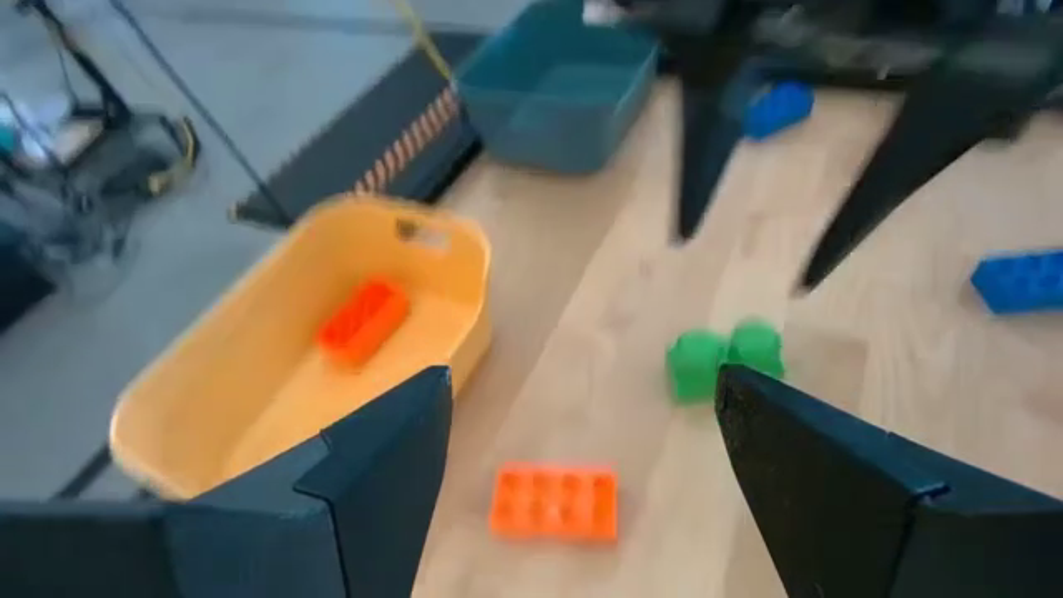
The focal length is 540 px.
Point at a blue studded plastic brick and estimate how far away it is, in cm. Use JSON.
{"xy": [1017, 281], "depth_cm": 31.3}
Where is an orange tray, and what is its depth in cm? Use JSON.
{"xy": [244, 389], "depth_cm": 34.2}
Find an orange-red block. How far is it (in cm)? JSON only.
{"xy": [555, 500], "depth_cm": 27.6}
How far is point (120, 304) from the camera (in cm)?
174.1
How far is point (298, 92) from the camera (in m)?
2.530
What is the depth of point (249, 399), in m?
0.346
